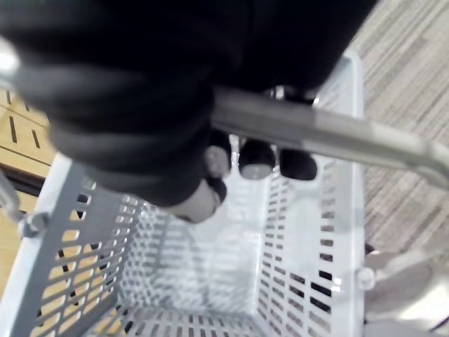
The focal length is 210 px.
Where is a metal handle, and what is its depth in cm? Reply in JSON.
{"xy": [330, 133], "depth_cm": 7.3}
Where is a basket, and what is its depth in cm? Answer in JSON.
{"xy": [301, 232], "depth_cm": 24.6}
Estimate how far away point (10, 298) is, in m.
0.136
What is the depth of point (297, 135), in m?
0.073
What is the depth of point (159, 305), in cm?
31.2
